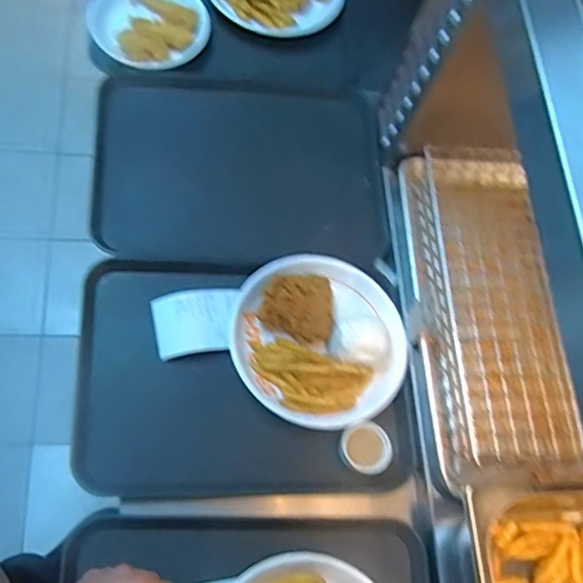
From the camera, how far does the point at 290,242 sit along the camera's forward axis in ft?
2.773

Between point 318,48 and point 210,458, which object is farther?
point 318,48

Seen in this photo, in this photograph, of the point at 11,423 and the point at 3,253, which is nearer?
the point at 11,423

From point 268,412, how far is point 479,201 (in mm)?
423

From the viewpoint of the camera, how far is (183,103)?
33.04 inches

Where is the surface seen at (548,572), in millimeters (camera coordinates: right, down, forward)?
(283, 312, 630)

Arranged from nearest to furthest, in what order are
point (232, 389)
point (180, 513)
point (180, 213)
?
point (180, 513) → point (232, 389) → point (180, 213)

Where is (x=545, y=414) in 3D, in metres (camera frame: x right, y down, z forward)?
(0.305, 0.151, 0.708)

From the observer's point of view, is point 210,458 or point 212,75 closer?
point 210,458

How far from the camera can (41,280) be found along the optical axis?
1502 mm

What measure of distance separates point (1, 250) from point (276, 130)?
1028 mm

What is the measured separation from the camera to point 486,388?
2.337ft

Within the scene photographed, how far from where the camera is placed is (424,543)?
0.652 metres

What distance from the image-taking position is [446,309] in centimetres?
69.3

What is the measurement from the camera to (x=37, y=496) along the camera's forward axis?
4.149 feet

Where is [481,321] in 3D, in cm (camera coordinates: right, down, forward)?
(23.7, 4.1, 74.2)

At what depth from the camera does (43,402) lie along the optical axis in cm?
137.0

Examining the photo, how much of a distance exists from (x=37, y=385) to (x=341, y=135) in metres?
1.010

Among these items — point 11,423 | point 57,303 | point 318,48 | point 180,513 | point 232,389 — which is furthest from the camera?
point 57,303

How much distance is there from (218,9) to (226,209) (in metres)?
0.308

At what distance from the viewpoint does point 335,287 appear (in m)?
0.756

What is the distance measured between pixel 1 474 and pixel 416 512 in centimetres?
106.1

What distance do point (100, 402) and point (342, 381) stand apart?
0.296m
